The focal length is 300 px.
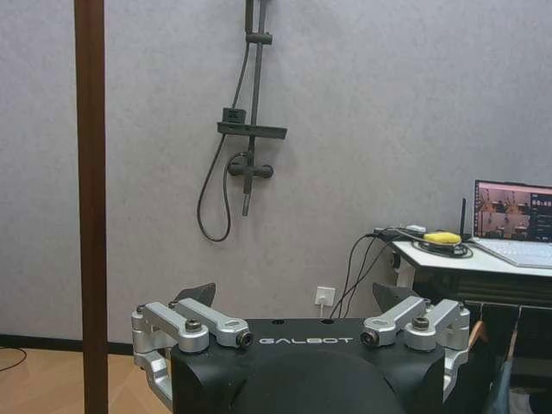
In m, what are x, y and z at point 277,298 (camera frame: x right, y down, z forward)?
(0.042, 0.399, 1.322)

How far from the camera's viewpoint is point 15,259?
1278mm

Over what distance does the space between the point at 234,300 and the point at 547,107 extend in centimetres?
152.8

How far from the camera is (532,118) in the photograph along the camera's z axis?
1233mm

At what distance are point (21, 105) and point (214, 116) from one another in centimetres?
77.2

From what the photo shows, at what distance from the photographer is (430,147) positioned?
4.079ft

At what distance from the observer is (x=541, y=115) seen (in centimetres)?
123.2

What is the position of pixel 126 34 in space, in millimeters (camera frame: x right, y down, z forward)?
(-558, -686, 1182)

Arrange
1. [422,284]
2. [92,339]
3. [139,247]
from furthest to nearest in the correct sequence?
[139,247], [422,284], [92,339]

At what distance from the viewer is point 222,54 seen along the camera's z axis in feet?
3.920

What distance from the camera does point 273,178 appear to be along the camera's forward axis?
49.45 inches

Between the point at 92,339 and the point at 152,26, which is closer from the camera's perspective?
the point at 92,339

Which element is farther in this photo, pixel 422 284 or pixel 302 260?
pixel 302 260

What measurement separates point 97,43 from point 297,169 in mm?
849

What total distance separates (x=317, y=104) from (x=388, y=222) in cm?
57.4

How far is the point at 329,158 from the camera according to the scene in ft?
4.092

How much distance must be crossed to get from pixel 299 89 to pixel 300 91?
1.1 cm

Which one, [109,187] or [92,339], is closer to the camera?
[92,339]

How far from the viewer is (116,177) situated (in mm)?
1246

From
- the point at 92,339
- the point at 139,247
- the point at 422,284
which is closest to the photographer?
the point at 92,339

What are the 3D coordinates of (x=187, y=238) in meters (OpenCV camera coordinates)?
(-0.340, 0.131, 1.283)

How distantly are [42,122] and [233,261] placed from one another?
0.961 meters

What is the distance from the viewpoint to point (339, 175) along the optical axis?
4.122ft
